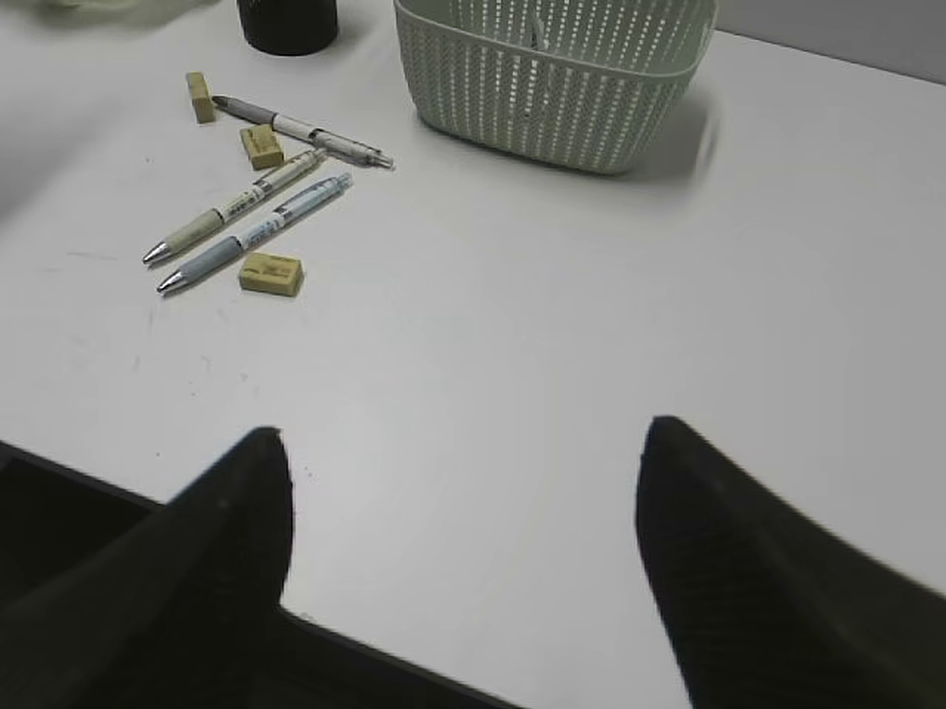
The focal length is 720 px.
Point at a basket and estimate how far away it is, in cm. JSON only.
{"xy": [563, 81], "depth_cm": 45.5}
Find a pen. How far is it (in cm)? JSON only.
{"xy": [330, 188], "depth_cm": 48.0}
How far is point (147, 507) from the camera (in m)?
0.357
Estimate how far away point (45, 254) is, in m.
0.438
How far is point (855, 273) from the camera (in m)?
0.470
